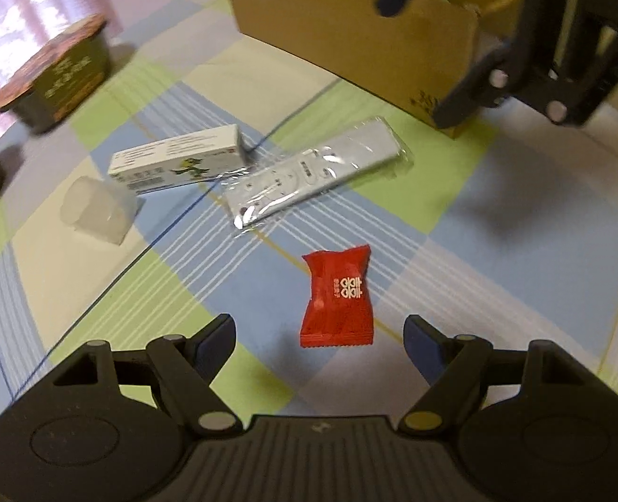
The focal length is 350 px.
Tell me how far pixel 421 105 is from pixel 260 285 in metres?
0.21

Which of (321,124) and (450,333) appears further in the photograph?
(321,124)

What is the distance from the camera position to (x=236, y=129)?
27.3 cm

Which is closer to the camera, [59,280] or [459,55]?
[459,55]

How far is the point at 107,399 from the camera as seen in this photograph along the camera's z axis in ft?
0.20

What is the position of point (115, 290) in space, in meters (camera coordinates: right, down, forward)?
(-0.164, 0.035, 0.264)

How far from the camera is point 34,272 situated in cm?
28.2

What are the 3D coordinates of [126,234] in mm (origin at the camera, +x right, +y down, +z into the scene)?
(-165, -13, 287)

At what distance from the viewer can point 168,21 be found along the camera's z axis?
47.6 centimetres

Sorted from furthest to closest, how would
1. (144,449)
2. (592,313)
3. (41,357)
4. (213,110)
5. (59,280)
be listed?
(213,110)
(59,280)
(41,357)
(592,313)
(144,449)

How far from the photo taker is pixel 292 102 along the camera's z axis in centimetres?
33.6

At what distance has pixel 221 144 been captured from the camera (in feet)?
0.88

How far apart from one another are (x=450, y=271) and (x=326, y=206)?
108 mm

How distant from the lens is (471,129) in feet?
0.96

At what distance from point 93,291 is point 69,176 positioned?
16.5 centimetres

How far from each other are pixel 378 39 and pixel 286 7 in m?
0.12

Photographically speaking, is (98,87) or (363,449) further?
(98,87)

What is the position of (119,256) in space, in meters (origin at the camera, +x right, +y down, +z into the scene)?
(-0.168, 0.007, 0.278)

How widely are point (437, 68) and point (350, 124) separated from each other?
0.10 metres

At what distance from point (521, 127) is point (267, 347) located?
0.31m

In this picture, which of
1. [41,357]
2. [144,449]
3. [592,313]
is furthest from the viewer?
[41,357]

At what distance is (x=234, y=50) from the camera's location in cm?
39.6

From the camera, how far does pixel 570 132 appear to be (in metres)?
0.28
